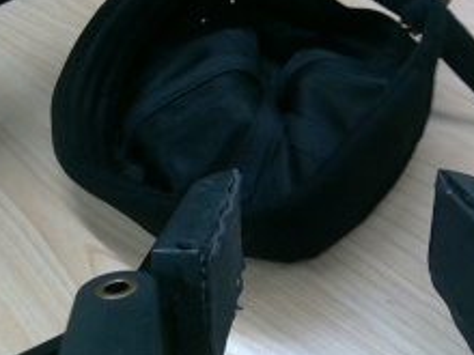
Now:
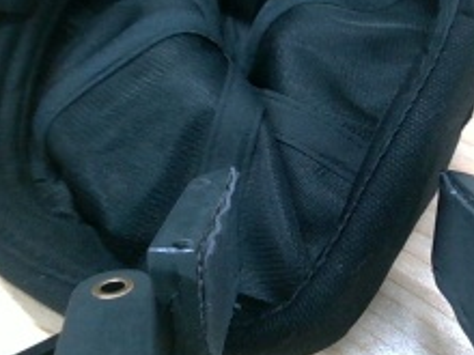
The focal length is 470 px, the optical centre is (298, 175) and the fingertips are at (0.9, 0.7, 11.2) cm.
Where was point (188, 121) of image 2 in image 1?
[234, 128]
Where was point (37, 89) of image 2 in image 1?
[128, 97]
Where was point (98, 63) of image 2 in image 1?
[176, 85]
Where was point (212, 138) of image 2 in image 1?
[249, 141]
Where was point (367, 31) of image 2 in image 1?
[363, 83]
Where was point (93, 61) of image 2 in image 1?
[173, 83]
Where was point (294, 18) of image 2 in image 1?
[313, 68]
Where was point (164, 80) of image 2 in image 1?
[221, 100]
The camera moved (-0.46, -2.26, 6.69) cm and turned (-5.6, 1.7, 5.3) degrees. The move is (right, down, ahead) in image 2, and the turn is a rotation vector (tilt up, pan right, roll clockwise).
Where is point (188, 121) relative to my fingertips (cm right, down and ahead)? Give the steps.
Match in image 1: (234, 128)
Lens distortion: small
Without the rotation = (234, 128) rotated by (5.6, -1.7, -5.3) degrees = (212, 88)
Parallax in y = 88 - 121 = -33 px
Pixels from centre = 88 - 175 = -87 px
Depth = (focal length * move down - pixels from centre * move ahead) / parallax = (470 * (-2.26) - (-87) * 6.69) / (-33) = (-1062.2 - (-582.03)) / (-33) = -480.17 / (-33) = 14.6 cm
Right of the camera = (x - centre x) * depth / focal length = (188 - 298) * 14.6 / 470 = -3.4 cm
Down from the camera = (y - centre y) * depth / focal length = (121 - 175) * 14.6 / 470 = -1.7 cm
Offset = (right, down, depth) - fingertips = (-3.4, -1.7, 14.6) - (0.9, 0.7, 11.2) = (-4.3, -2.4, 3.4) cm
Between the fingers? no
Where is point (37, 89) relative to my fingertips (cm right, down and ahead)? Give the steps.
Match in image 1: (128, 97)
Lens distortion: small
Without the rotation = (128, 97) rotated by (5.6, -1.7, -5.3) degrees = (100, 65)
Parallax in x = 100 - 37 = 63 px
Pixels from centre = 100 - 298 = -198 px
Depth = (focal length * move right - pixels from centre * move ahead) / parallax = (470 * (-0.46) - (-198) * 6.69) / 63 = (-216.2 - (-1324.62)) / 63 = 1108.42 / 63 = 17.6 cm
Right of the camera = (x - centre x) * depth / focal length = (37 - 298) * 17.6 / 470 = -9.8 cm
Down from the camera = (y - centre y) * depth / focal length = (89 - 175) * 17.6 / 470 = -3.2 cm
Offset = (right, down, depth) - fingertips = (-9.8, -3.2, 17.6) - (0.9, 0.7, 11.2) = (-10.7, -3.9, 6.4) cm
Between the fingers? no
